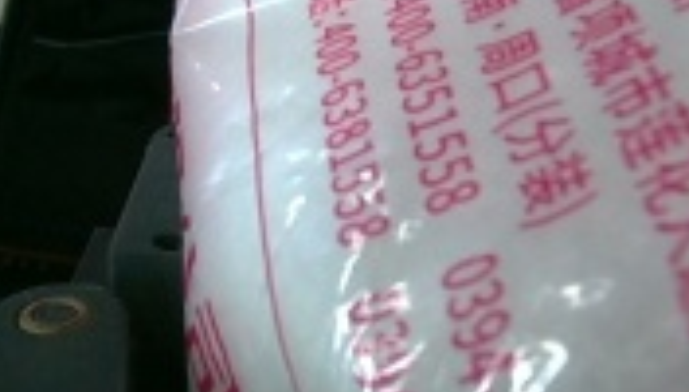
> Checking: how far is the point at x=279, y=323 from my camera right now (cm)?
7.6 centimetres from the camera.
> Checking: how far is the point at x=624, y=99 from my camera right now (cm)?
6.8 centimetres from the camera.
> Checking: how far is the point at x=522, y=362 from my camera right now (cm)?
6.2 centimetres from the camera.
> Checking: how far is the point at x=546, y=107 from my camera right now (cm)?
7.1 centimetres from the camera.
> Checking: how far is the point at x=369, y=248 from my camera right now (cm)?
7.3 centimetres from the camera.
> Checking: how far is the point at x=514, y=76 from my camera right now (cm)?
7.4 centimetres from the camera.
